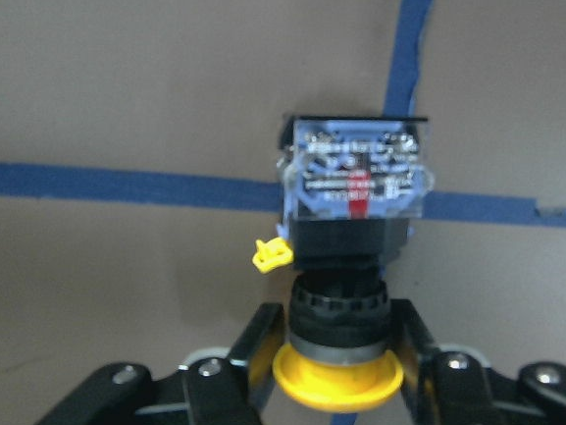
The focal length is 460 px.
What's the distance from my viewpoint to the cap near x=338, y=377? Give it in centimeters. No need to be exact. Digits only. 12
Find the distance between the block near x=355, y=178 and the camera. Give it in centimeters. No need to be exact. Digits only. 11
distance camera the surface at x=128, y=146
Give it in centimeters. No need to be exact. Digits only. 13
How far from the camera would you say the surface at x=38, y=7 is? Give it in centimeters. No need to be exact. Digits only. 12
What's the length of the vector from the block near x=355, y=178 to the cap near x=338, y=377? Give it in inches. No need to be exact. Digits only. 2
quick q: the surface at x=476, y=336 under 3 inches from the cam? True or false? False
